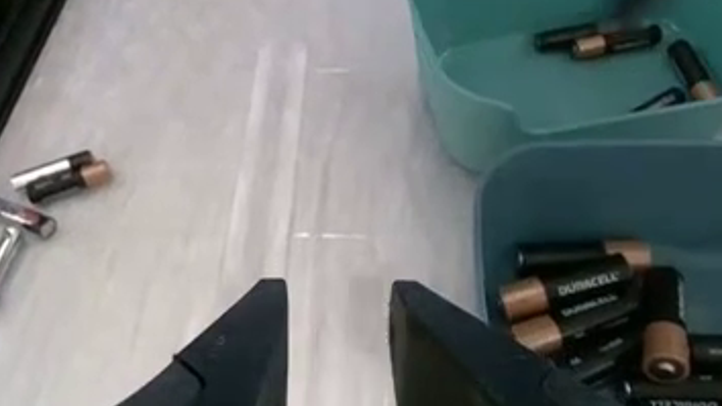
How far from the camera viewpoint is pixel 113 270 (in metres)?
0.297

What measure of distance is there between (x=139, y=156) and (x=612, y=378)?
0.784 feet

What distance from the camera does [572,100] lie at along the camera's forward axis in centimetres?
34.8

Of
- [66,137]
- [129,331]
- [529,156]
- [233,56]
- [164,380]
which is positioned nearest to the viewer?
[164,380]

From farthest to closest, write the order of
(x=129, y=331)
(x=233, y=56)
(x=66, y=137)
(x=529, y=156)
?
(x=233, y=56) > (x=66, y=137) > (x=129, y=331) > (x=529, y=156)

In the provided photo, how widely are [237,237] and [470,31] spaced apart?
0.173 meters

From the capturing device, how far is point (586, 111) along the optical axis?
34.3 centimetres

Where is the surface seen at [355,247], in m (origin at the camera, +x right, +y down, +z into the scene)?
(-0.004, 0.020, 0.303)

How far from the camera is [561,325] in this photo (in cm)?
26.3

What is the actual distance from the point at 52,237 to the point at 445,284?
0.189 m

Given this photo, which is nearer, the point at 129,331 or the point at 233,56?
the point at 129,331

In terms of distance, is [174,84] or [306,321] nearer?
[306,321]

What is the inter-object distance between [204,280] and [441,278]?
105 millimetres

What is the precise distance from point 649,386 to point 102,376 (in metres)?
0.209

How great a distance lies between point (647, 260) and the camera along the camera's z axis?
0.911 feet

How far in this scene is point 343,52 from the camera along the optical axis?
37.8 cm

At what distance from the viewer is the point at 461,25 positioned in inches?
14.59

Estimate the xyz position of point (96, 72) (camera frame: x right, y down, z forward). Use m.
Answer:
(-0.157, -0.078, 0.374)

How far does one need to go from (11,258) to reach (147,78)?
131 mm

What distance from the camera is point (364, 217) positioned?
312 millimetres

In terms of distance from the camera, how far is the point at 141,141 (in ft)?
1.123

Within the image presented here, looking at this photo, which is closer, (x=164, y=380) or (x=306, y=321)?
(x=164, y=380)

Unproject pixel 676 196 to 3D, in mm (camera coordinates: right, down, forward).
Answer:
(118, -2, 272)
